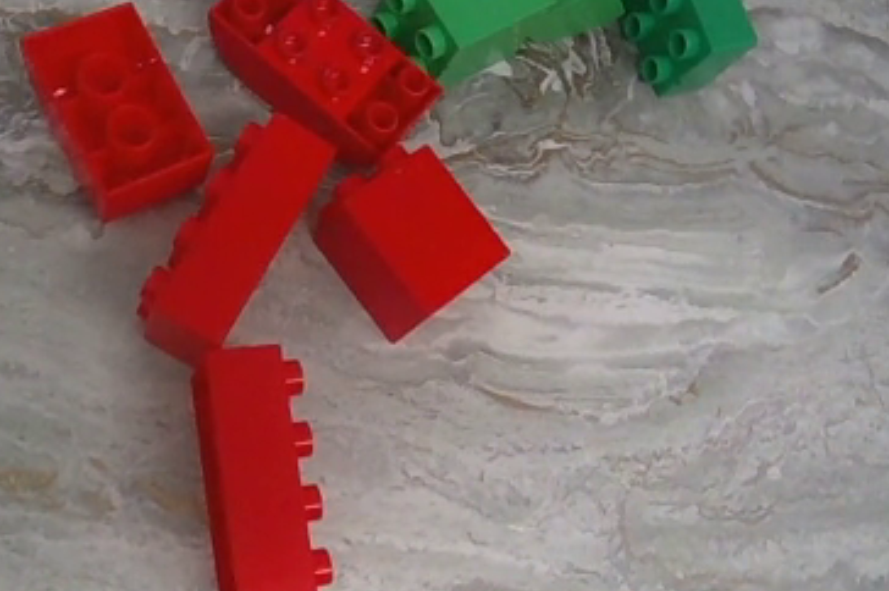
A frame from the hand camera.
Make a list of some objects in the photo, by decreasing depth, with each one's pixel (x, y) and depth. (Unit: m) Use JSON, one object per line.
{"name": "red toy brick", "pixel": [404, 238], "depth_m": 0.253}
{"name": "red toy brick", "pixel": [118, 113], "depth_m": 0.245}
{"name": "red toy brick", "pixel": [189, 306], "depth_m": 0.234}

